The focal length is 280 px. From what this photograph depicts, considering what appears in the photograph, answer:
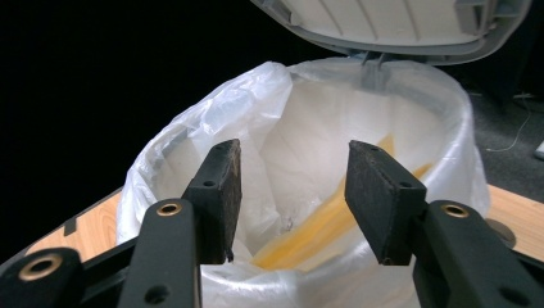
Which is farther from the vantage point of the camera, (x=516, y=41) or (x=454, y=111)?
(x=516, y=41)

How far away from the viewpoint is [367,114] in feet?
0.809

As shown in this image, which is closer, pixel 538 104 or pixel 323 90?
pixel 323 90

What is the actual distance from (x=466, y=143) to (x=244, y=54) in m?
0.930

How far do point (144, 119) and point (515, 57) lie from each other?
1526 millimetres

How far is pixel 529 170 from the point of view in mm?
1149

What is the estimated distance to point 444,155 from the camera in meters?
0.137

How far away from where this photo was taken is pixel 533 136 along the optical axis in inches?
50.47

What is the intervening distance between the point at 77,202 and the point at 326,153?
0.858 metres

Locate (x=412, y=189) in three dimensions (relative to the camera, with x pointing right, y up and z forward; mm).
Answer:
(37, -9, 72)

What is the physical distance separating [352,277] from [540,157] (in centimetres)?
153.4

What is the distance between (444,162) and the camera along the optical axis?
0.439 ft

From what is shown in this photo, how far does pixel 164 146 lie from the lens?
0.215m

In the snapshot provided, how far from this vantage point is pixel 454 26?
0.160 m

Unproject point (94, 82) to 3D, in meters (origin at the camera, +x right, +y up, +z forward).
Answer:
(-0.479, 0.192, 0.749)

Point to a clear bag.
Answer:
(212,116)

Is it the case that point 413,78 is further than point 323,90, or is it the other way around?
point 323,90

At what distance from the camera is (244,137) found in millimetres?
234
